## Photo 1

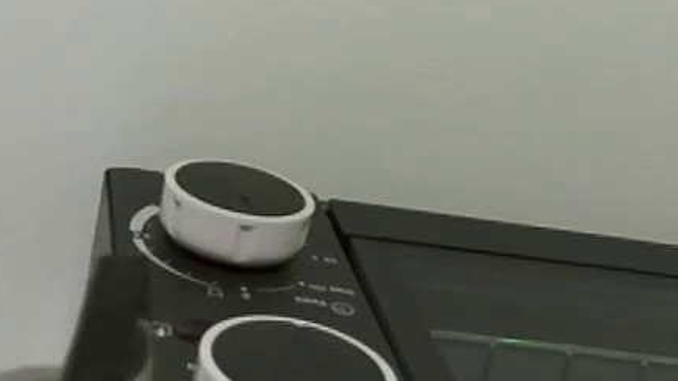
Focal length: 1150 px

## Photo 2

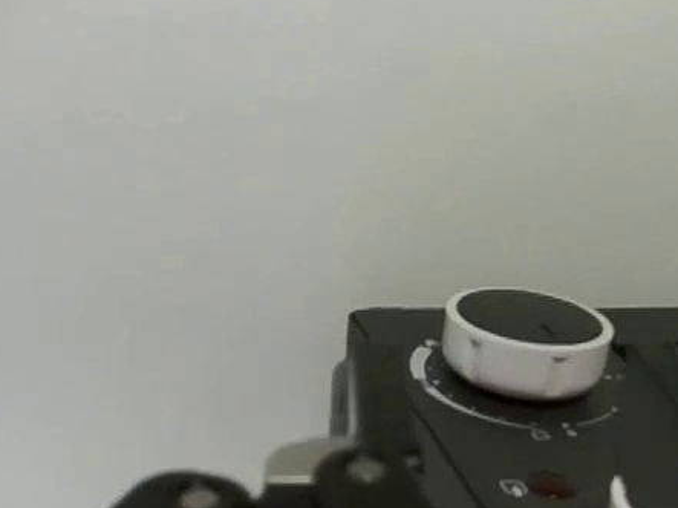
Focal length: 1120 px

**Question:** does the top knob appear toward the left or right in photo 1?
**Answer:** left

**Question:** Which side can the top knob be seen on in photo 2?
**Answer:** right

